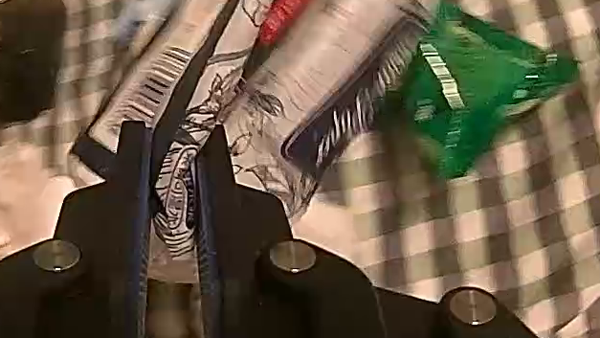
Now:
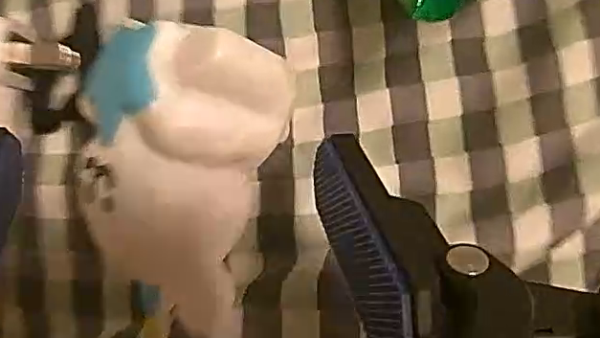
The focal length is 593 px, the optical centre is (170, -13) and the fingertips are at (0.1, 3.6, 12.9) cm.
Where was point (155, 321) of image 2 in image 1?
out of view
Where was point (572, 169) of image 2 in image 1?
[571, 270]
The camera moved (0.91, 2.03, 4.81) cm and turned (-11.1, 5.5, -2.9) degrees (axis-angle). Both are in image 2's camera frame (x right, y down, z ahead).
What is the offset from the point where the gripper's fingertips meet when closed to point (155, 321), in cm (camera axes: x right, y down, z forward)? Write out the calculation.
Same point in image 1: out of view, so can't triangulate
Estimated depth ≈ 13.5 cm
Right of the camera ≈ -0.4 cm
Down from the camera ≈ 8.6 cm
Offset = (right, down, depth) − fingertips = (-0.4, 8.6, 13.5) − (0.1, 3.6, 12.9) = (-0.5, 5.0, 0.6) cm
Is that point where the fingertips would close? no
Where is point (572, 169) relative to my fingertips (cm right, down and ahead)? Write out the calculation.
Same point in image 1: (571, 270)
Lens distortion: too large to triangulate
Estimated depth ≈ 11.0 cm
Right of the camera ≈ 9.4 cm
Down from the camera ≈ 4.2 cm
Offset = (right, down, depth) − fingertips = (9.4, 4.2, 11.0) − (0.1, 3.6, 12.9) = (9.3, 0.6, -1.9) cm
Is that point where the fingertips would close? no
